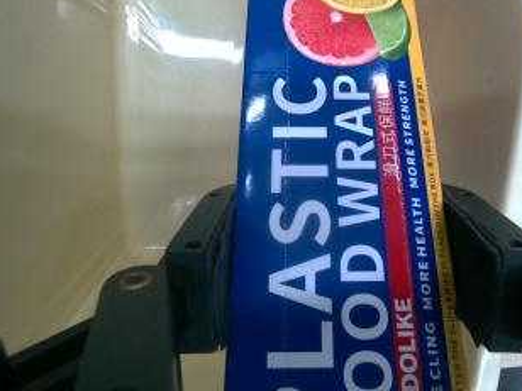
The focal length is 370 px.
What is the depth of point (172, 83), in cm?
22.6
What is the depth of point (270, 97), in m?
0.094
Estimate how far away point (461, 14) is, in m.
0.136
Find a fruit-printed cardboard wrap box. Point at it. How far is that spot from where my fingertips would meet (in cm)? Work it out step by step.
Where the fingertips would meet: at (331, 212), depth ≈ 11.4 cm
Fruit-printed cardboard wrap box: at (346, 325), depth ≈ 8.0 cm
Forward = object depth - fingertip depth = 8.0 - 11.4 = -3.4 cm
Right of the fingertips ≈ 0.0 cm
Down from the fingertips ≈ 2.2 cm
Total distance = √(forward² + right² + down²) = √((-3.4)² + 0.0² + 2.2²) = 4.0 cm
